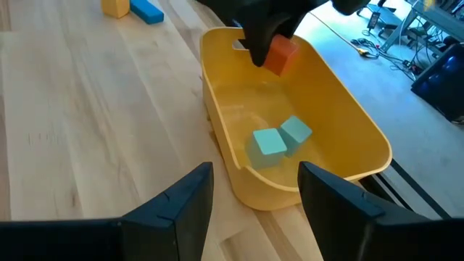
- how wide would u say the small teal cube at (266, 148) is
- 4.0 centimetres.
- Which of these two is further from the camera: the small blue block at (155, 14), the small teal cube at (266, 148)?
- The small blue block.
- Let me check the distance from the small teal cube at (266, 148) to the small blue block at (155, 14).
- 29.8 centimetres.
